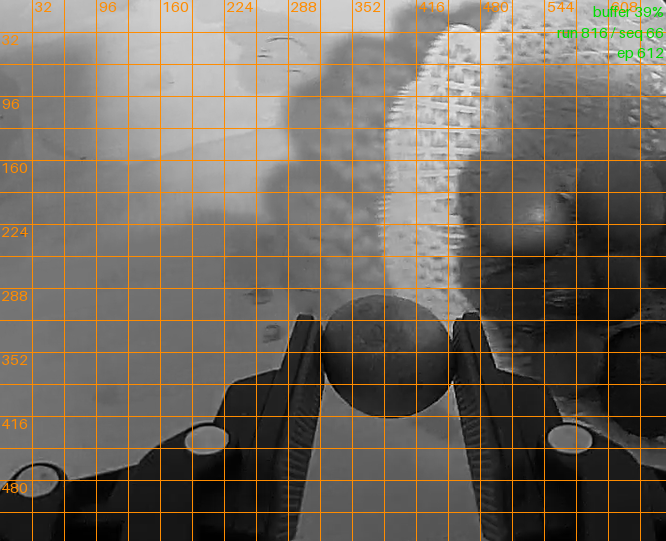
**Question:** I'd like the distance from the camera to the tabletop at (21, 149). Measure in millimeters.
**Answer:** 223 millimetres or so.

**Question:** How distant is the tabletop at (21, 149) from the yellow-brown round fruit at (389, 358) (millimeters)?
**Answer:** ~196 millimetres

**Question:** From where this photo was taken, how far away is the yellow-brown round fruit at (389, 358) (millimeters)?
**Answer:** Its depth is about 114 millimetres.

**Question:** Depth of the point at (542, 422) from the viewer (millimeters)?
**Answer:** About 84 millimetres.

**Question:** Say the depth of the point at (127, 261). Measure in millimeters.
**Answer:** 209 millimetres, roughly.

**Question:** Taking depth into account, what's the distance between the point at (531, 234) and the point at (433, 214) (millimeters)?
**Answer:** Approximately 35 millimetres.

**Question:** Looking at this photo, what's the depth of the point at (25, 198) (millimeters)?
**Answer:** Looks like 215 millimetres.

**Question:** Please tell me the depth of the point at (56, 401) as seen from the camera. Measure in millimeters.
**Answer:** That's 188 millimetres.

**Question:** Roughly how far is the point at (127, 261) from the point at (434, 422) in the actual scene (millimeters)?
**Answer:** Somewhere around 127 millimetres.

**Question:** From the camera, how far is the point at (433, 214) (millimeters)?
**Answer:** I'd say 195 millimetres.

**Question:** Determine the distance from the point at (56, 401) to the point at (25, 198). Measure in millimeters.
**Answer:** Approximately 85 millimetres.

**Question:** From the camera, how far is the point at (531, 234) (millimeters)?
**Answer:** Approximately 189 millimetres.

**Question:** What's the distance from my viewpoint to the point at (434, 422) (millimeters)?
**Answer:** I'd say 195 millimetres.

